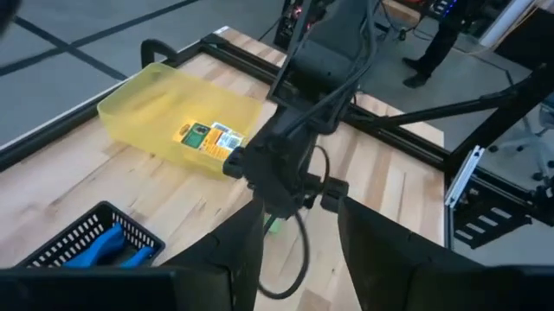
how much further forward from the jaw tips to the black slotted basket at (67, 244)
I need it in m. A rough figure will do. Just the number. 0.20
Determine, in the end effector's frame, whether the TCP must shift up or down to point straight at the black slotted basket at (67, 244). down
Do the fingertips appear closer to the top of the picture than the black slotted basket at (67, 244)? yes
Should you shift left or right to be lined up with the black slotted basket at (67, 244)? left
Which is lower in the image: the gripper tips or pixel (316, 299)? pixel (316, 299)
